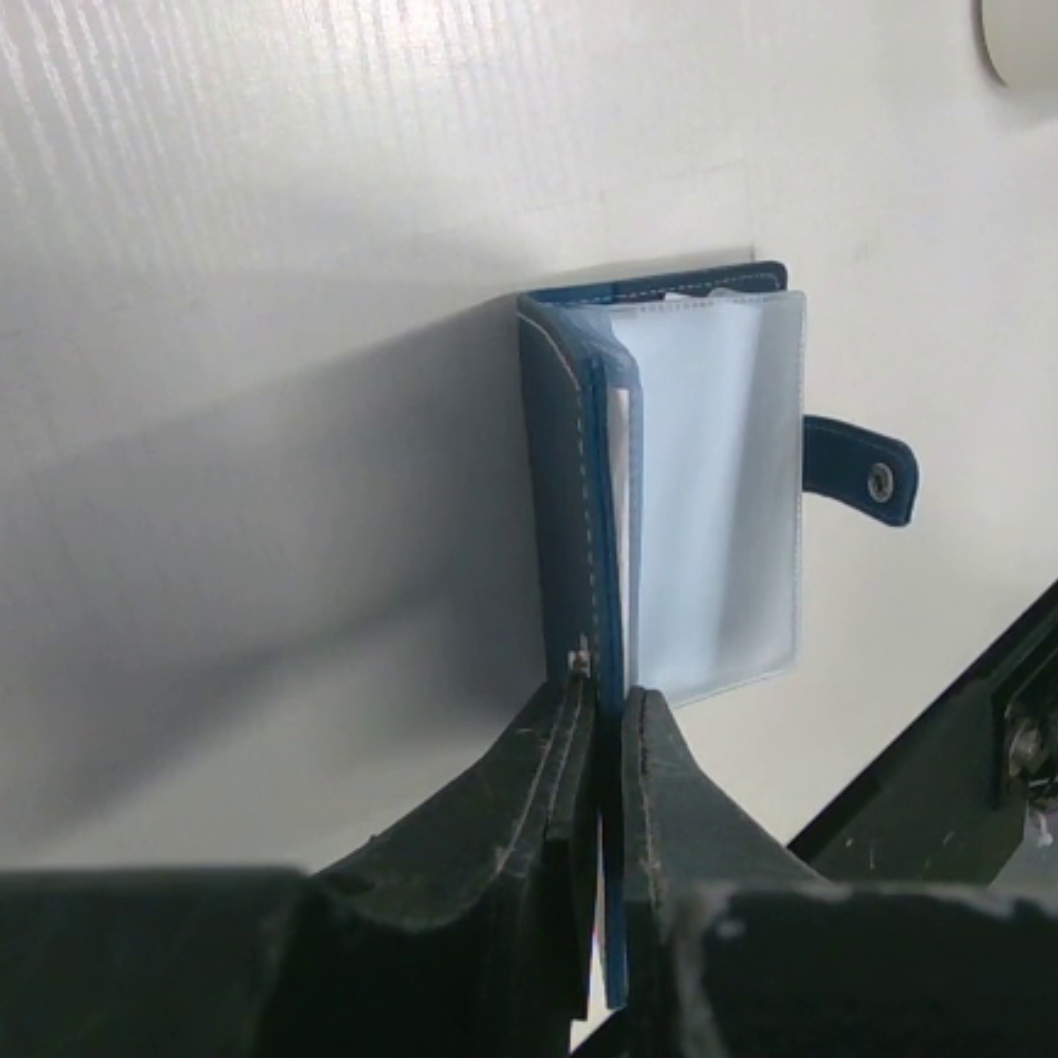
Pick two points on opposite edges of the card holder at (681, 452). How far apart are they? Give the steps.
Physical size ≈ 9.6 cm
Edges: (706, 270), (742, 683)
Size in pixels = √((742 - 706)² + (683 - 270)²) = 415 px
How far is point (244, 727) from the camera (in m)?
0.168
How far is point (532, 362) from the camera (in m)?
0.180
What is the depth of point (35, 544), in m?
0.136
